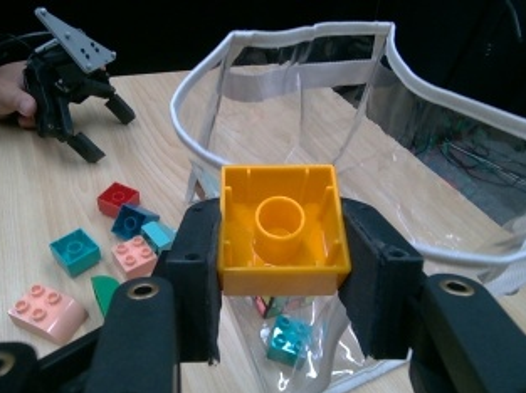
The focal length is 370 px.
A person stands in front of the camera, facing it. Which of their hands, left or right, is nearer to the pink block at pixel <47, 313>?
right
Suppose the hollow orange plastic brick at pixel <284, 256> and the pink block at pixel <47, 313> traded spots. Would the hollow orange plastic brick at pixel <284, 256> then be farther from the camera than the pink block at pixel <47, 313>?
yes
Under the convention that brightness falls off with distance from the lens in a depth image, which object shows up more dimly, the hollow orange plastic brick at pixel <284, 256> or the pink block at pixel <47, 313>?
the pink block
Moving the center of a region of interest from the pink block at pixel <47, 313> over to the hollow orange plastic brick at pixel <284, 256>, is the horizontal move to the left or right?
right
